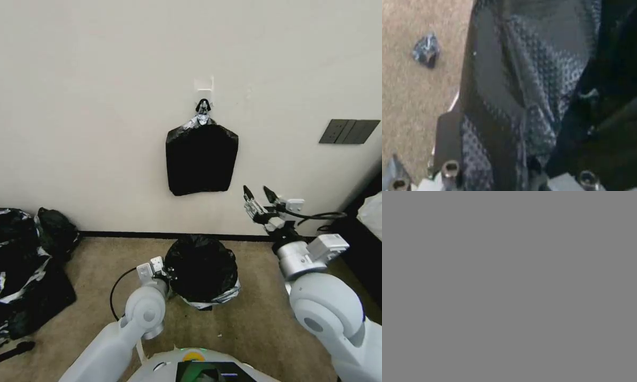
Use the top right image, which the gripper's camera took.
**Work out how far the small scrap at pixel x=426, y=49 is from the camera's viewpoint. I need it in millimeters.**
424 mm

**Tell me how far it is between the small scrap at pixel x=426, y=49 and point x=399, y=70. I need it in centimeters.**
5.3 cm

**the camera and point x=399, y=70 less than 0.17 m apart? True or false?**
false

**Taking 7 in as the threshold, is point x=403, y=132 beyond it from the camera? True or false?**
true

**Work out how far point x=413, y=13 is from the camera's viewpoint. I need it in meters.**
0.428 m

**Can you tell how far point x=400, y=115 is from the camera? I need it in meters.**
0.380 m

